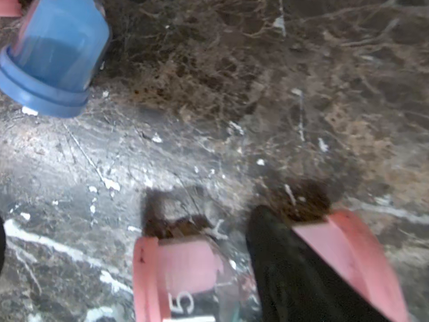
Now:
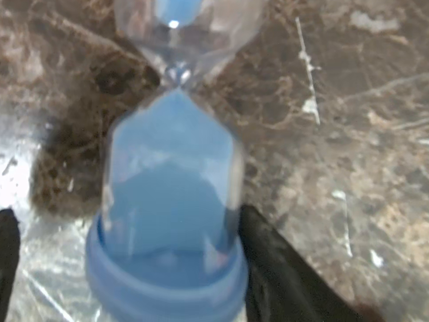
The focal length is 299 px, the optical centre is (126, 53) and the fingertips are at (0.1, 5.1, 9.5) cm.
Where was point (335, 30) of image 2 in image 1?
out of view
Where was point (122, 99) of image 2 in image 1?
[143, 7]
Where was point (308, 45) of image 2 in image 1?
out of view
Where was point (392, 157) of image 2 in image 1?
[340, 67]
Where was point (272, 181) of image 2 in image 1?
[247, 76]
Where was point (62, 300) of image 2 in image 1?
[88, 150]
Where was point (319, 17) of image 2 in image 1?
out of view
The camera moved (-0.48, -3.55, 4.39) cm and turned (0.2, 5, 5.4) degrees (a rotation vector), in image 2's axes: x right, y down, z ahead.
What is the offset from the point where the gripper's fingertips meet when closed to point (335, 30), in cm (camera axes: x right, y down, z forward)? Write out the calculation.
In image 1: out of view, so can't triangulate
Estimated depth: about 9.8 cm
Right of the camera = (x - centre x) * depth / focal length = (335 - 126) * 9.8 / 299 = 6.9 cm
Down from the camera = (y - centre y) * depth / focal length = (30 - 53) * 9.8 / 299 = -0.8 cm
Offset = (right, down, depth) - fingertips = (6.9, -0.8, 9.8) - (0.1, 5.1, 9.5) = (6.8, -5.9, 0.3) cm
If I closed now, would that point be between the fingertips? no
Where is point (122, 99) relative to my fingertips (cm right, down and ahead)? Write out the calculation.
In image 1: (143, 7)
Lens distortion: small, but non-square pixels can throw off triangulation
Estimated depth: about 10.2 cm
Right of the camera = (x - centre x) * depth / focal length = (122 - 126) * 10.2 / 299 = -0.1 cm
Down from the camera = (y - centre y) * depth / focal length = (99 - 53) * 10.2 / 299 = 1.6 cm
Offset = (right, down, depth) - fingertips = (-0.1, 1.6, 10.2) - (0.1, 5.1, 9.5) = (-0.2, -3.5, 0.7) cm
If I closed now, would that point be between the fingertips? no
